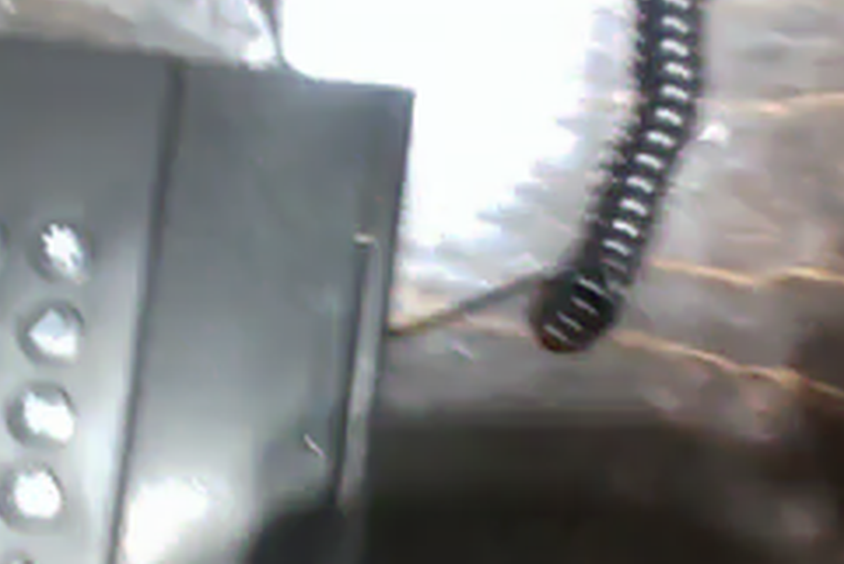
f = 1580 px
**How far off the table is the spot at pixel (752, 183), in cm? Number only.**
0.0

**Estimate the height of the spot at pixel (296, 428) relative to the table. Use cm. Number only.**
3.7

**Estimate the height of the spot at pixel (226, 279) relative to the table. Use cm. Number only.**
2.9

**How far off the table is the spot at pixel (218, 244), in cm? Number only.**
2.8

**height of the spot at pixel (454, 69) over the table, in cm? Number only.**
0.0

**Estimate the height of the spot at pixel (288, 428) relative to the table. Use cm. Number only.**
3.7

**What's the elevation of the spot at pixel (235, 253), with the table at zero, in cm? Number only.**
2.8

